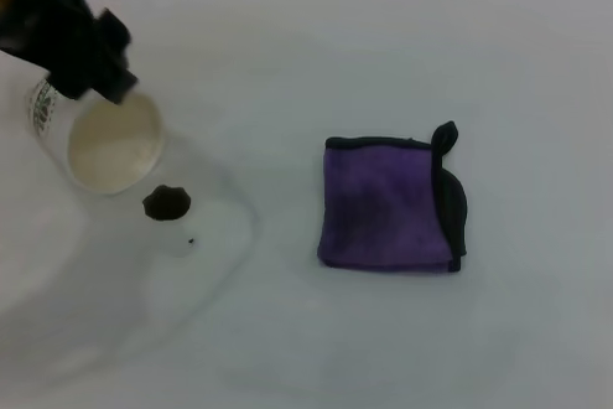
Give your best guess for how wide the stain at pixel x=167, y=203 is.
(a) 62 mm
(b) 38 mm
b
